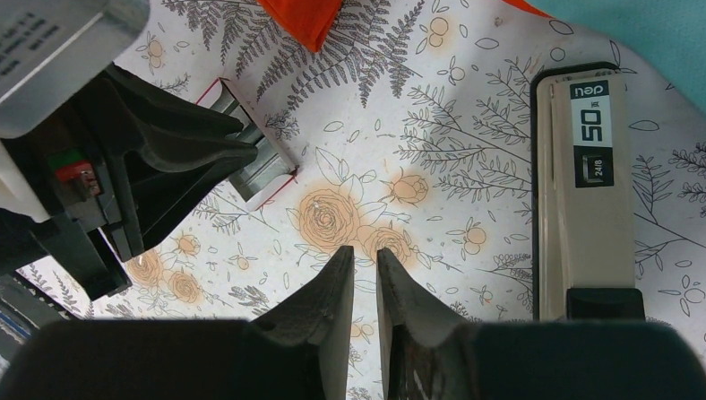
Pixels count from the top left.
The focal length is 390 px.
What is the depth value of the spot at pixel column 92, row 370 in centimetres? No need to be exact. ~3 centimetres
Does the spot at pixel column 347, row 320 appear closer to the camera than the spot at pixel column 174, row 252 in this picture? yes
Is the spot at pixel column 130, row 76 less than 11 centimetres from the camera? no
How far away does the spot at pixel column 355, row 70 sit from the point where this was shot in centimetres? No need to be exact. ~21 centimetres
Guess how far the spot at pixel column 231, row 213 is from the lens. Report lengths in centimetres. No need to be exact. ~27 centimetres
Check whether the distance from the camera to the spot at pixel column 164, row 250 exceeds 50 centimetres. no
